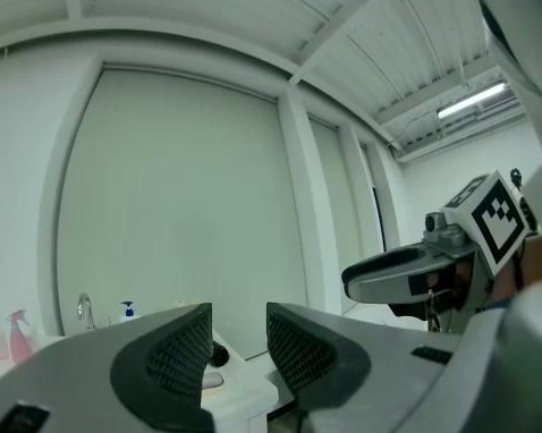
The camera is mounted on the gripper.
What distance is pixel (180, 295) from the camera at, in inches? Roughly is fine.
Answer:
Somewhere near 31 inches.
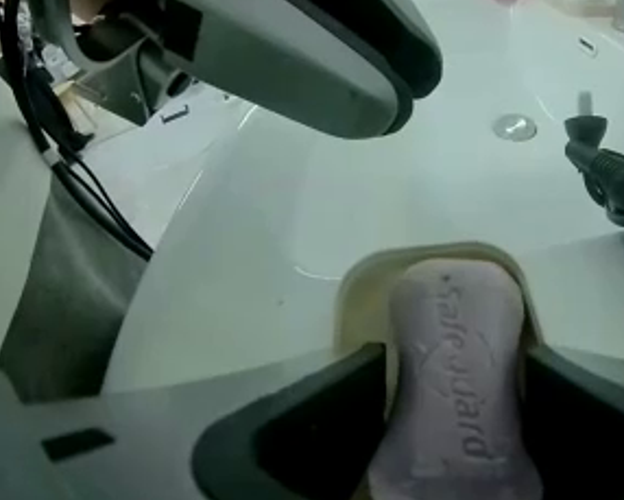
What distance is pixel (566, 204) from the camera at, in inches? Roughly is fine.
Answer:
Somewhere near 11 inches.
